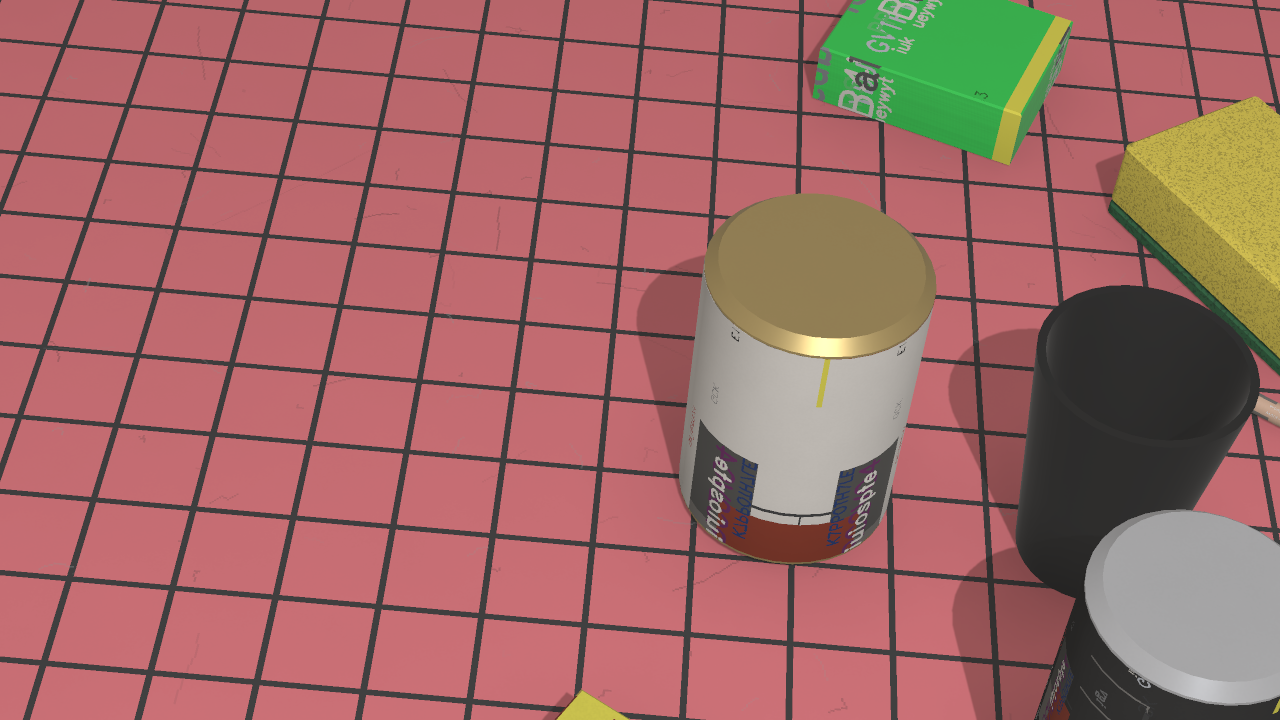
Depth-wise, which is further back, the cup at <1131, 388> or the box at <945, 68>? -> The box lies farther out.
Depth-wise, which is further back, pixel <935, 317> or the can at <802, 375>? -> Pixel <935, 317> lies farther out.
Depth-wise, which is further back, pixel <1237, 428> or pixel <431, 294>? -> Pixel <431, 294> lies farther out.
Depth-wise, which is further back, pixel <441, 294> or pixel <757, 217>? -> Pixel <441, 294> lies farther out.
